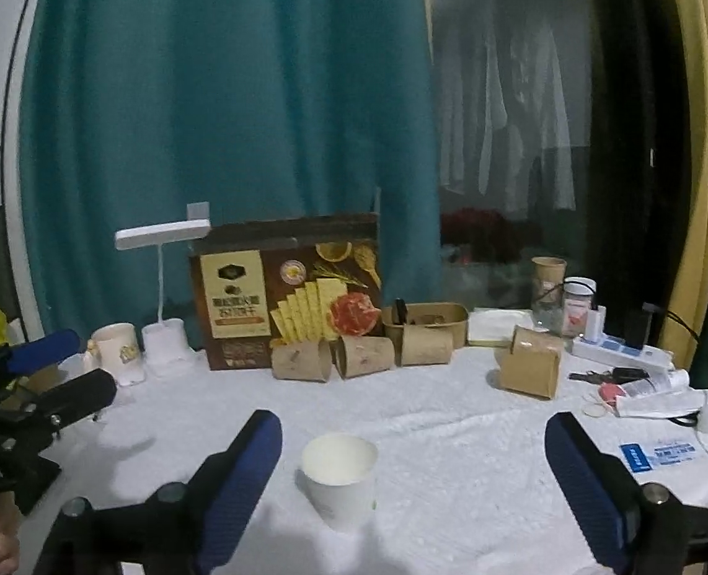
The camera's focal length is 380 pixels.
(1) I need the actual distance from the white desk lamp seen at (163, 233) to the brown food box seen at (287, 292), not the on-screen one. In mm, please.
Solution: approx 236 mm
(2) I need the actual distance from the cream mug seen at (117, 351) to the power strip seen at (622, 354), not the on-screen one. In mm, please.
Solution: approx 938 mm
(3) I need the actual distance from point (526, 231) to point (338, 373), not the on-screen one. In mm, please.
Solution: approx 1085 mm
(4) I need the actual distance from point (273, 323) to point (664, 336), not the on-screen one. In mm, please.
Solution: approx 993 mm
